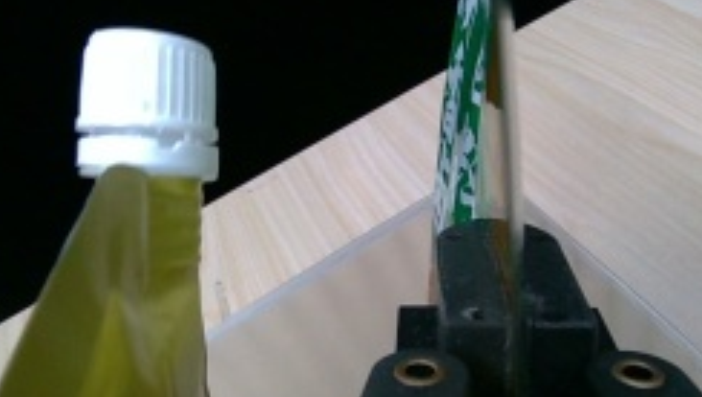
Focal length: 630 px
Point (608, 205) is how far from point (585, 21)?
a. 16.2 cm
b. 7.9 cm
a.
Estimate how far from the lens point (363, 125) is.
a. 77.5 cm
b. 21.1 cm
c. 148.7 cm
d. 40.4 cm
d.
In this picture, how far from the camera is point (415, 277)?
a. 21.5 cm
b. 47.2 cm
a.
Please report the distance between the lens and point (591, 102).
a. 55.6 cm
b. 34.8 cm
b.
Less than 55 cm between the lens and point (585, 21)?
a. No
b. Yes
b.
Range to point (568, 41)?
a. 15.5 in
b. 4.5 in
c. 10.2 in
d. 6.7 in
a.
